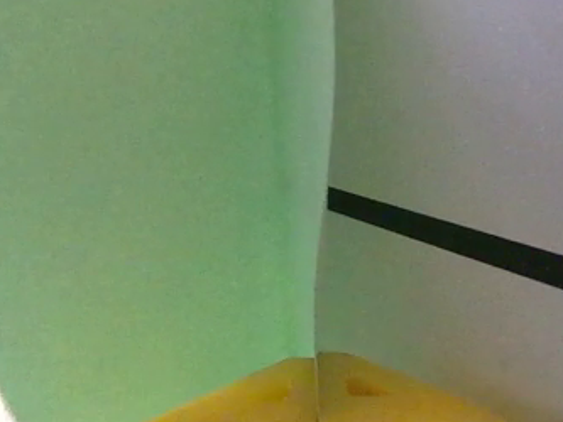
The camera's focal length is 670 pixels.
Input: Tell me how far into the scene the spot at pixel (524, 394) sits, measured from the camera. A rough figure will do.
Output: 3 inches
Input: what's the real distance the spot at pixel (200, 173) to the spot at pixel (438, 27)
A rough figure will do.
Output: 2 inches
Input: camera to the spot at pixel (200, 173) distance pls
A rough figure will do.
Output: 4 inches
Input: depth of the spot at pixel (536, 78)
A rough figure will do.
Output: 3 inches
Input: Find the distance between the spot at pixel (438, 27) and the camera. A rough figure will do.
Output: 3 inches
